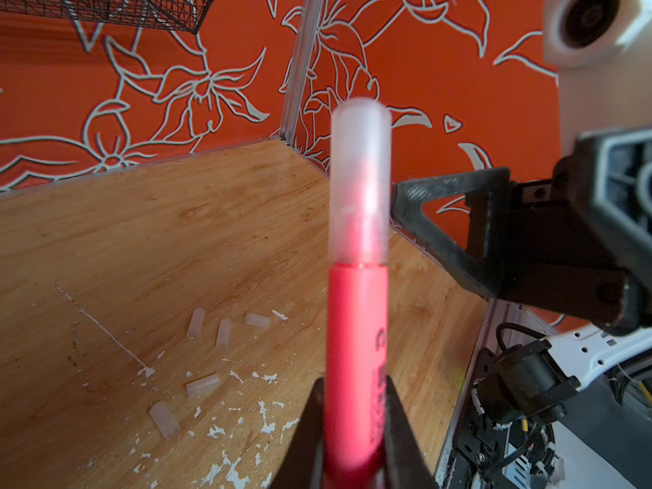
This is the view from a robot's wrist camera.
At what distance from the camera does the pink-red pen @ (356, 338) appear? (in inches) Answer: ~2.4 inches
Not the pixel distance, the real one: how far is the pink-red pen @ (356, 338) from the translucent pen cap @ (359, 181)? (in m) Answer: ~0.033 metres
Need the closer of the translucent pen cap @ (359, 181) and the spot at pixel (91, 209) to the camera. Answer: The translucent pen cap @ (359, 181)
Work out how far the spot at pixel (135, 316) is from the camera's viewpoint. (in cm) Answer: ~39.4 centimetres
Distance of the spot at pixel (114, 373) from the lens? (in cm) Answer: ~34.5 centimetres
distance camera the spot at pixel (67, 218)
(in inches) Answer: ~18.2 inches
